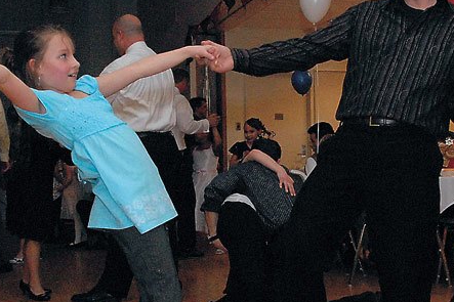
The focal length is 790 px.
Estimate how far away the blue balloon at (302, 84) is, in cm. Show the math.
Edges: (302, 70), (302, 96)
Physical span: about 24.9 cm
Apparent span = 96 - 70 = 26 px
Distance = focal length * physical span / apparent span = 790 * 24.9 / 26 = 756.6 cm
